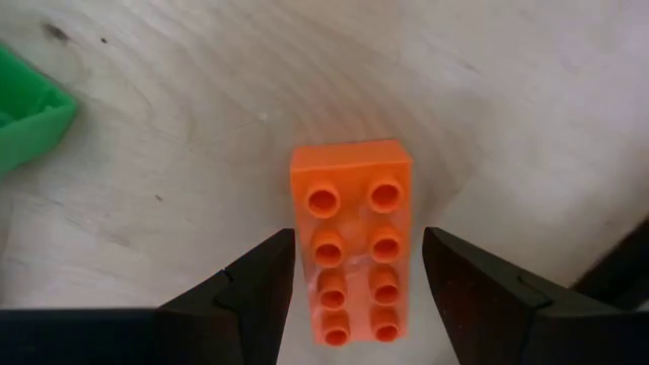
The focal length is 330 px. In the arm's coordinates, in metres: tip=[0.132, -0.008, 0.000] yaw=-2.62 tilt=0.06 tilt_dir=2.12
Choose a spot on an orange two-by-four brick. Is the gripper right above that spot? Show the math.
Orange two-by-four brick: at (349, 252)
Going straight down, the gripper lands at: (357, 239)
Error right in the picture ≈ -0.004 m
Error up in the picture ≈ 0.002 m
Picture right, in the arm's axes = (cos(yaw), sin(yaw)) = (cos(-2.62), sin(-2.62)) = (-0.867, -0.498)
Picture up, in the arm's axes = (-sin(yaw), cos(yaw)) = (0.498, -0.867)
Move = error right × picture right + error up × picture up = -0.004 × (-0.867, -0.498) + 0.002 × (0.498, -0.867) = (0.004, 0.000) m
Goal = tip + move = (0.132, -0.008) + (0.004, 0.000) = (0.136, -0.008) m
Length of the move = √(0.004² + 0.000²) = 0.004 m
Lined up (within 0.02 m)? 0.004 < 0.02, so yes
